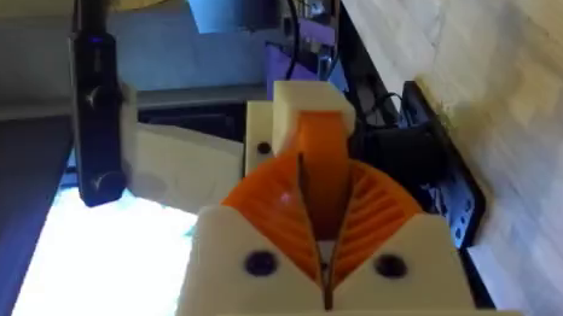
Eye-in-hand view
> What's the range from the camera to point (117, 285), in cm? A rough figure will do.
About 361 centimetres from the camera.
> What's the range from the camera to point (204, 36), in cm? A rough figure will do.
About 355 centimetres from the camera.
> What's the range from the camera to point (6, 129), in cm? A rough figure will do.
About 351 centimetres from the camera.
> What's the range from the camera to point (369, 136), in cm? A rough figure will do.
About 43 centimetres from the camera.
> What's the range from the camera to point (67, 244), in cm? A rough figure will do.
About 364 centimetres from the camera.
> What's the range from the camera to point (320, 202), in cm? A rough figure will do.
About 18 centimetres from the camera.
